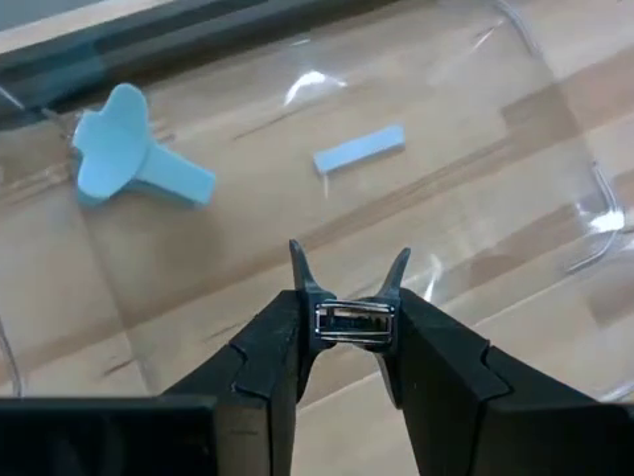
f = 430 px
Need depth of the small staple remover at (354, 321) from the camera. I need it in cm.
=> 9.3 centimetres
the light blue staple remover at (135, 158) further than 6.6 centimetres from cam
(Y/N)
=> Y
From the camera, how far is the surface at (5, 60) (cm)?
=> 16.0 centimetres
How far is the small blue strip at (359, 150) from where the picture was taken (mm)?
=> 196 millimetres
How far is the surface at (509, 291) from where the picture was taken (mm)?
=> 196 millimetres
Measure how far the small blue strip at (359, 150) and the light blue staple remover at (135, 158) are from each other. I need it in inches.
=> 3.9 inches
